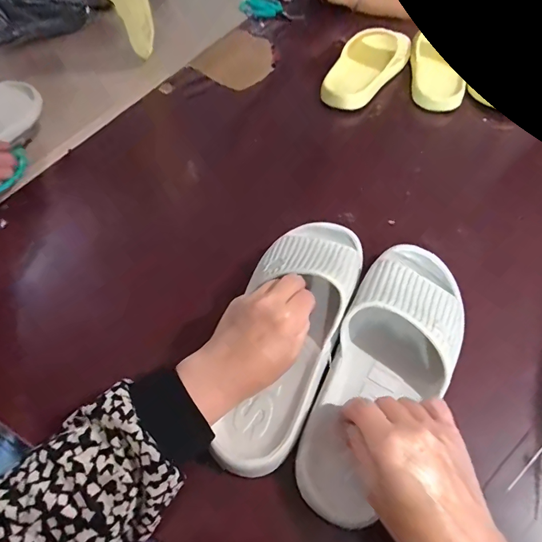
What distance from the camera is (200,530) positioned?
0.49 m

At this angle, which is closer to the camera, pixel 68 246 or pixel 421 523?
pixel 421 523

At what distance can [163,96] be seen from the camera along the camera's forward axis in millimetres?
652

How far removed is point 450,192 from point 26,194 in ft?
1.90

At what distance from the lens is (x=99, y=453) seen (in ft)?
0.92

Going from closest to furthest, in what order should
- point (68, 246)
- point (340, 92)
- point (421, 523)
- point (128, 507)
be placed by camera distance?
1. point (421, 523)
2. point (128, 507)
3. point (68, 246)
4. point (340, 92)

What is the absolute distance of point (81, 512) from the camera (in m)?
0.26

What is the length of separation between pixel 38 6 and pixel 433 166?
2.464 feet

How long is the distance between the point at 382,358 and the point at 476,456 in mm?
112

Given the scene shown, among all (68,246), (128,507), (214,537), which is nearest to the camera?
(128,507)

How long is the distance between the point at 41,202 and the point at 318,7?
694 millimetres

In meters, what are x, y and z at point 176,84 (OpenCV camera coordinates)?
(-0.162, -0.320, 0.657)

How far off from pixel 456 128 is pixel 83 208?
23.15 inches

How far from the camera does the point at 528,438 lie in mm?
343

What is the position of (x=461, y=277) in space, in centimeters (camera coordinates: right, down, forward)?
(23.0, 0.7, 46.1)

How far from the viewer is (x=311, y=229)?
1.429 ft

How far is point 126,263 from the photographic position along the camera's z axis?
24.91 inches

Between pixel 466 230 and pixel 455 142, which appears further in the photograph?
pixel 455 142

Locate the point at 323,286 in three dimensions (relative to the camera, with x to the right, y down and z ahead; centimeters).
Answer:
(5.7, 1.7, 41.4)

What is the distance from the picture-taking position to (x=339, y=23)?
846 mm

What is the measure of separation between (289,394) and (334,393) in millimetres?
40

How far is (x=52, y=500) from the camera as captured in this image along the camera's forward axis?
260 mm

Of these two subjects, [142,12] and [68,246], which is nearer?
[68,246]
